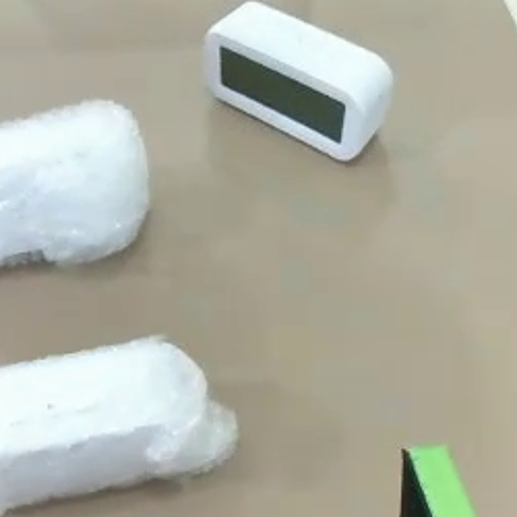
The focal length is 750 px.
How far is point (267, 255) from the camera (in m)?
0.51
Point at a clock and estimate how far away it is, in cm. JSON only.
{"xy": [288, 73], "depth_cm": 50.9}
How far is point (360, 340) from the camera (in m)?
0.47
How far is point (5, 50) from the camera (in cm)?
64.5
